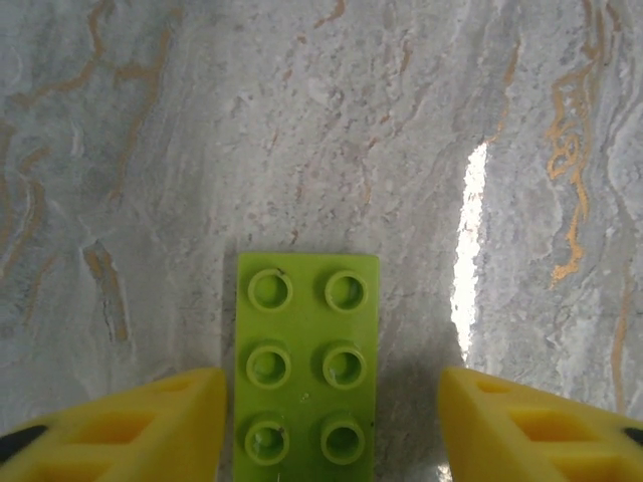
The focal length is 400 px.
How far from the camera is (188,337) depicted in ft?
0.31

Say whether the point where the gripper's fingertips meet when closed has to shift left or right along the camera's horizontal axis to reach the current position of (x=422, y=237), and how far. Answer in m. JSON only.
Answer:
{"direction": "right", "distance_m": 0.023}

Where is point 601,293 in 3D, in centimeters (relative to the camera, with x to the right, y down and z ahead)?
(7.2, 1.4, 10.3)

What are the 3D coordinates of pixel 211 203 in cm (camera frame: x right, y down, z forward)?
(-2.8, -0.9, 9.5)

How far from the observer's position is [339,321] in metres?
0.09

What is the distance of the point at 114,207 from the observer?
0.09 m

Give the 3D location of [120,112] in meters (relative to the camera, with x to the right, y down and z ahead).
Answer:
(-0.049, -0.031, 0.093)

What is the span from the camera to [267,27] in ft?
0.31

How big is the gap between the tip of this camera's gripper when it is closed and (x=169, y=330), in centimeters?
4.1

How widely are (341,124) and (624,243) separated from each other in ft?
0.27

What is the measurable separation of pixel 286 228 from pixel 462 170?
0.153ft

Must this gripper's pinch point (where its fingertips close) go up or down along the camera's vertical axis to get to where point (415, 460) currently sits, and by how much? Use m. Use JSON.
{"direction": "down", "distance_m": 0.020}

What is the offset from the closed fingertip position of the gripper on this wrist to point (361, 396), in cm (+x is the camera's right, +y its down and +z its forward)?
(0.6, 0.0, -0.5)

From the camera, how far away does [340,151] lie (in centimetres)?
9.7

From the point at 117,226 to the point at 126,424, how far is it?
0.148 feet

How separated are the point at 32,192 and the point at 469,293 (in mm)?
109

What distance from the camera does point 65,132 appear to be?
9.2 centimetres

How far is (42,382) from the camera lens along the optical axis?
0.09 meters

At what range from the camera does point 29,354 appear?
92 millimetres

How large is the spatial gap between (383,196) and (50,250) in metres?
0.08

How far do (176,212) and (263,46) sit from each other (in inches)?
1.80

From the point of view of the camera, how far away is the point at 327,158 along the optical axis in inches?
3.82
